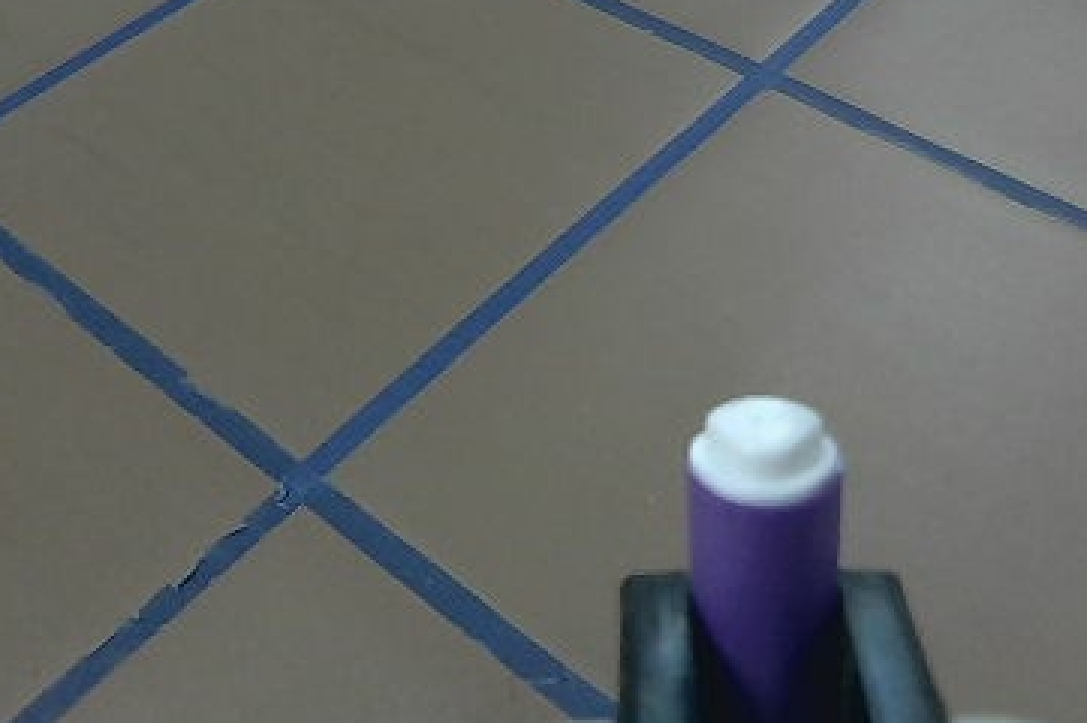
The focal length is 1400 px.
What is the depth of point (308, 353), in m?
0.467
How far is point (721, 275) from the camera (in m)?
0.483
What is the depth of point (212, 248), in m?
0.507
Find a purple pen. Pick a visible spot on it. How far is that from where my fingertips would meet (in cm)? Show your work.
Where the fingertips would meet: at (761, 660), depth ≈ 16.0 cm
Purple pen: at (769, 471), depth ≈ 14.0 cm
Forward = object depth - fingertip depth = 14.0 - 16.0 = -2.0 cm
Right of the fingertips ≈ -0.1 cm
Down from the fingertips ≈ -2.6 cm
Straight-line distance = √(forward² + right² + down²) = √((-2.0)² + (-0.1)² + (-2.6)²) = 3.3 cm
